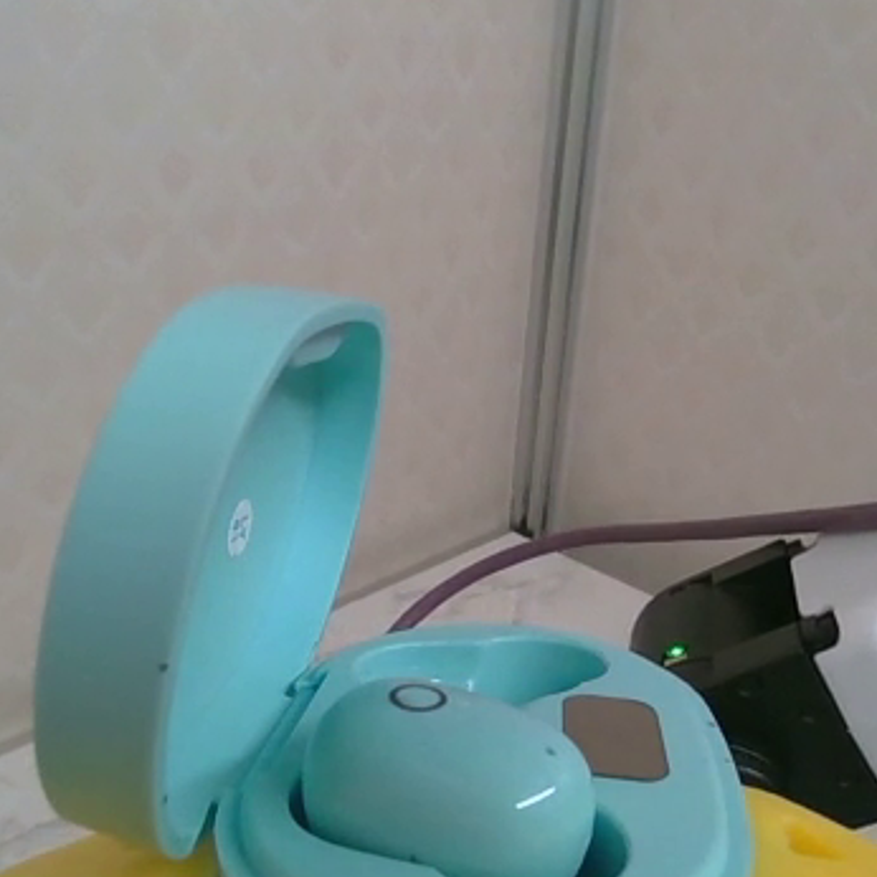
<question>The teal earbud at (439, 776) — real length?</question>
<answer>About 0.021 m.</answer>
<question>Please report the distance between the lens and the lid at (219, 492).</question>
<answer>Close to 0.054 m.</answer>
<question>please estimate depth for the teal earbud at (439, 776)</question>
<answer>The camera is 0.065 m from the teal earbud at (439, 776).</answer>
